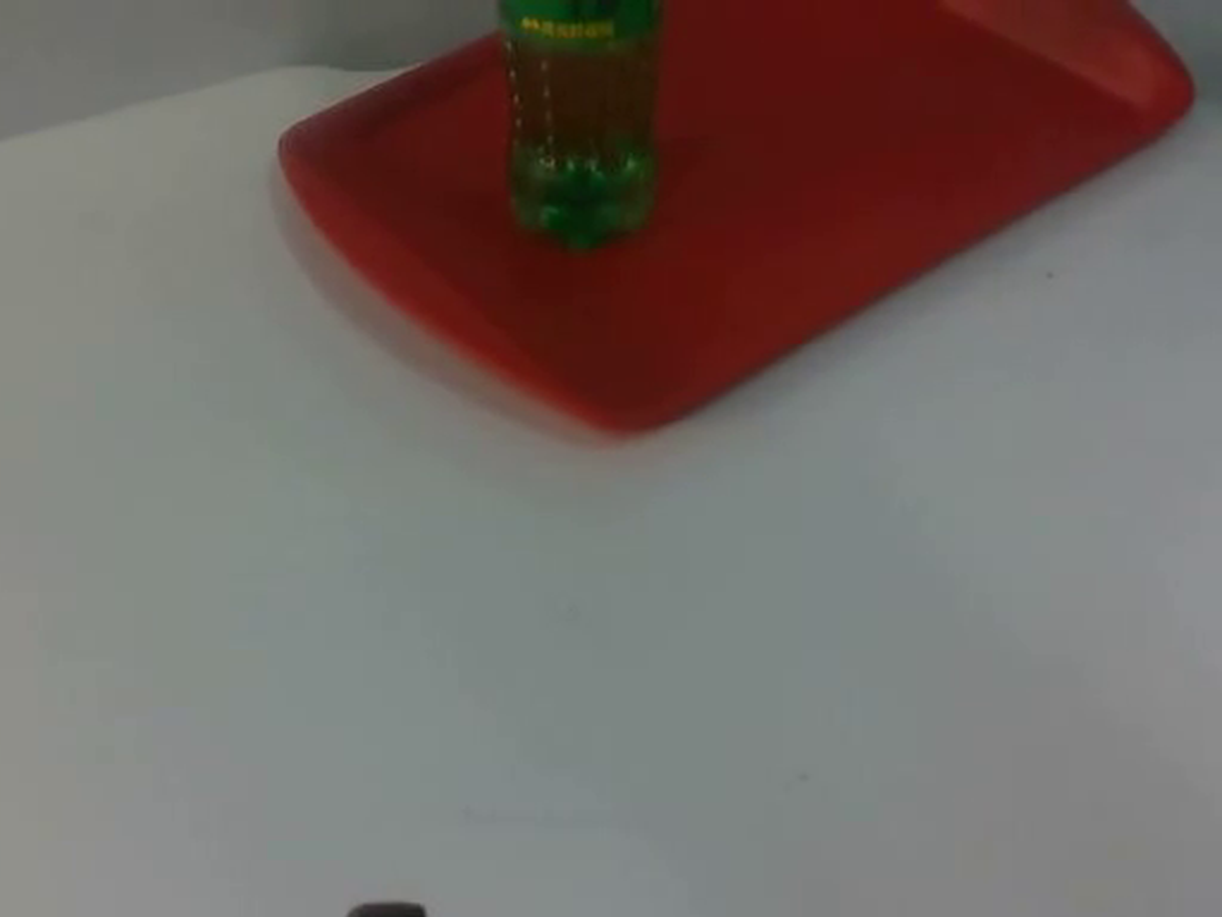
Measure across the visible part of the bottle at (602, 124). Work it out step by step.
Real size ≈ 5.8 cm
Opposite edges: (511, 124), (652, 124)
Apparent size = 652 - 511 = 141 px
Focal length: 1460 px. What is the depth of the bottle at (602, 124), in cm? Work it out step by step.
Depth = focal length * real size / apparent size = 1460 * 5.8 / 141 = 60.1 cm
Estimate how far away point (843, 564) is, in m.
0.51
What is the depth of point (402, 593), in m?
0.52
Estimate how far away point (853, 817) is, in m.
0.45
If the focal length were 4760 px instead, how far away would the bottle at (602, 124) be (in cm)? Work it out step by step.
Depth = focal length * real size / apparent size = 4760 * 5.8 / 141 = 195.8 cm
